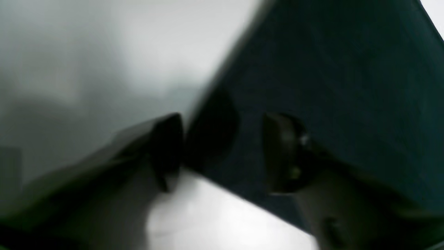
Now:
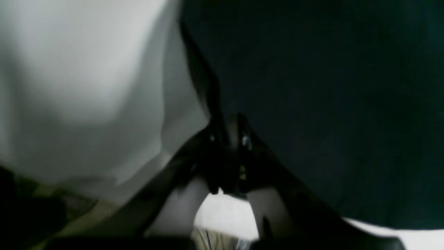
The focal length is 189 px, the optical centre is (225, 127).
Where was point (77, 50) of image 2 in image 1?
[43, 45]
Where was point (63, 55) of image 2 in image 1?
[17, 44]
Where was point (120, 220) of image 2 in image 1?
on the gripper
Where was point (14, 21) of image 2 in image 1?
out of view
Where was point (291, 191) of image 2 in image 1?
on the gripper
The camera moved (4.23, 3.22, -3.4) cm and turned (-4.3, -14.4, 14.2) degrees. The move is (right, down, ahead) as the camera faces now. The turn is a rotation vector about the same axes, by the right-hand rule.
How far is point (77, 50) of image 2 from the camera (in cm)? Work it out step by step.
Same point in image 1: (43, 45)
Lens distortion: small
With the camera's turn undone = (43, 45) rotated by (4.3, 14.4, -14.2) degrees = (102, 80)
Shift in y = 80 - 50 = 30 px
Pixels from centre = 80 - 127 = -47 px
Depth = (focal length · move down - pixels from centre · move ahead) / shift = (189 · 3.22 - (-47) · (-3.4)) / 30 = (608.58 - 159.8) / 30 = 448.78 / 30 = 15.0 cm
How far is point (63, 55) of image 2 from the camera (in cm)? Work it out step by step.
Same point in image 1: (17, 44)
Lens distortion: too large to triangulate
Depth ≈ 15.0 cm
